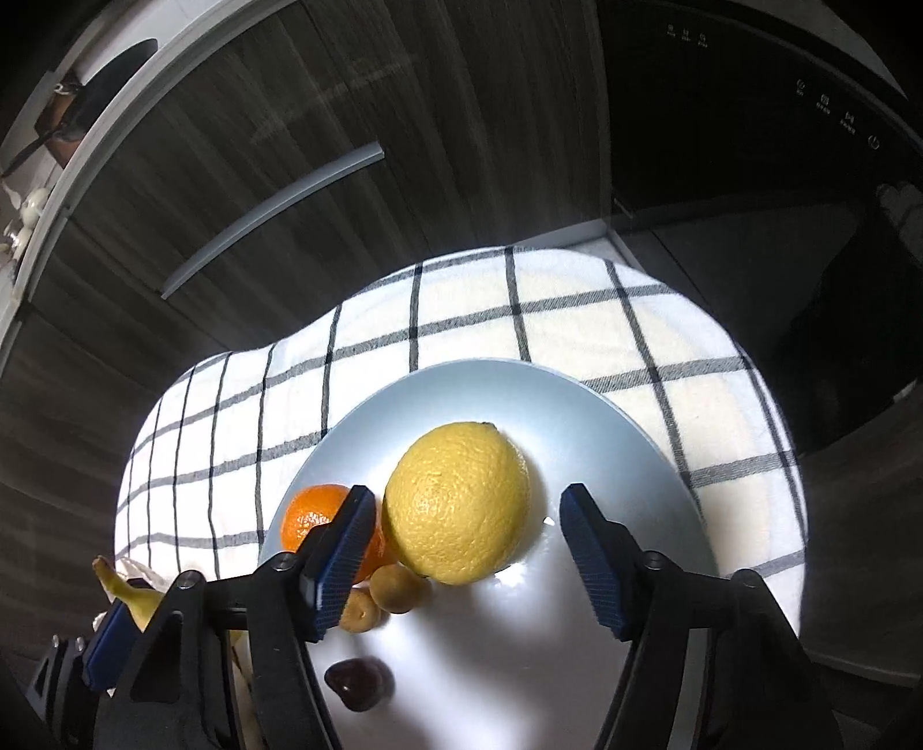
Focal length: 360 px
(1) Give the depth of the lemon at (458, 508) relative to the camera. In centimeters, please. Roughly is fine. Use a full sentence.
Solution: The estimated depth of the lemon at (458, 508) from the camera is 11 cm.
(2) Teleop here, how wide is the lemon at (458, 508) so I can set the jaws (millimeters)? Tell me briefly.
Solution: The width of the lemon at (458, 508) is 52 mm.
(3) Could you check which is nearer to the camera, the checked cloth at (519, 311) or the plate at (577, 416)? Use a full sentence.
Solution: Of the checked cloth at (519, 311) and the plate at (577, 416), nearest the camera position is the plate.
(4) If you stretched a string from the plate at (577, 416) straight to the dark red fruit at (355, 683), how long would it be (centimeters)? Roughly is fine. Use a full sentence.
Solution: Going straight from the plate at (577, 416) to the dark red fruit at (355, 683) covers 16 cm.
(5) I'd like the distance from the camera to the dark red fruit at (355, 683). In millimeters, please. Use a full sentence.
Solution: The range from the camera to the dark red fruit at (355, 683) is 117 mm.
